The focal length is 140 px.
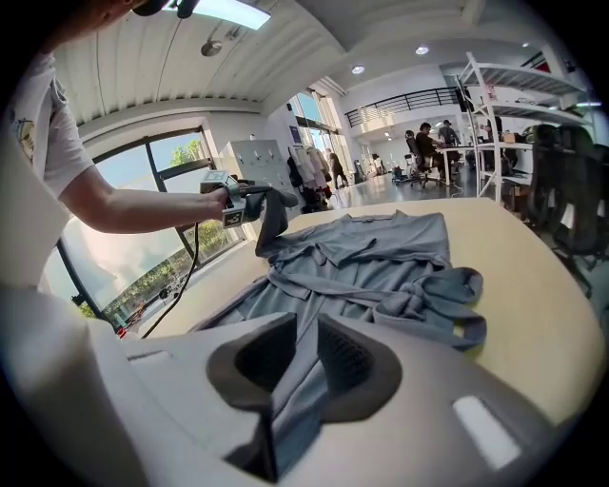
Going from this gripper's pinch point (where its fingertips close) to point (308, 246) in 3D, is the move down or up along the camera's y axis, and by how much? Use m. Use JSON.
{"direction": "up", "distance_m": 0.044}

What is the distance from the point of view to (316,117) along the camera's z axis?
429.9cm

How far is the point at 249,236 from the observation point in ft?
7.883

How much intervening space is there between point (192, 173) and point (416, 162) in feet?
13.373

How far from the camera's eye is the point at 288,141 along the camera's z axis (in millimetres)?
2919

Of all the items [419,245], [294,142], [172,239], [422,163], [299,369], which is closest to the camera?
[299,369]

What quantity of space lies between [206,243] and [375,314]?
8.491 feet

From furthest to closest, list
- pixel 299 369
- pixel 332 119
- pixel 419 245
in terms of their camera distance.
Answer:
pixel 332 119
pixel 419 245
pixel 299 369

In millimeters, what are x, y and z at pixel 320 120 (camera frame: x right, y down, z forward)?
(522, -4713, 4462)

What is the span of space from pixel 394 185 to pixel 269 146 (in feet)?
10.711

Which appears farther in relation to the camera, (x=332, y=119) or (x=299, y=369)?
(x=332, y=119)

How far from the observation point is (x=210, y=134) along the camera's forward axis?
5.491 feet

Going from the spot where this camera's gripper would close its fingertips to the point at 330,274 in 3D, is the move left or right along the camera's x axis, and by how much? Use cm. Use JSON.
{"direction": "right", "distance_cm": 5.4}

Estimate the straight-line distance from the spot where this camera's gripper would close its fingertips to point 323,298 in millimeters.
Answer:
134

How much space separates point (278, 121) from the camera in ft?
8.767

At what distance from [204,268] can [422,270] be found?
7.937ft

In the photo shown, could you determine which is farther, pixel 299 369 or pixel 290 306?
pixel 290 306

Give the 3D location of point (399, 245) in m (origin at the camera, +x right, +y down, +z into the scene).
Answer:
(0.180, 0.004, 0.251)

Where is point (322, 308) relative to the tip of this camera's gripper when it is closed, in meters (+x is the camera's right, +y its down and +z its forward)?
(0.031, 0.048, 0.104)

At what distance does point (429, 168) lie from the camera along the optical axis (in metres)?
2.139

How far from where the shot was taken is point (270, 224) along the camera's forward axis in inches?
18.63

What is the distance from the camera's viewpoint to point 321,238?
46.6cm

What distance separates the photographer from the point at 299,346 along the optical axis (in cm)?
16.4

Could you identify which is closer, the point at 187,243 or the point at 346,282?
the point at 346,282

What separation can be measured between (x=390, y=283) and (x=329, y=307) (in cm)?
10.0

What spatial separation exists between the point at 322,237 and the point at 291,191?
7.239 feet

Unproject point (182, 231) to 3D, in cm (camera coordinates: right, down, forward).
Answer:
(-178.8, -17.3, 168.0)
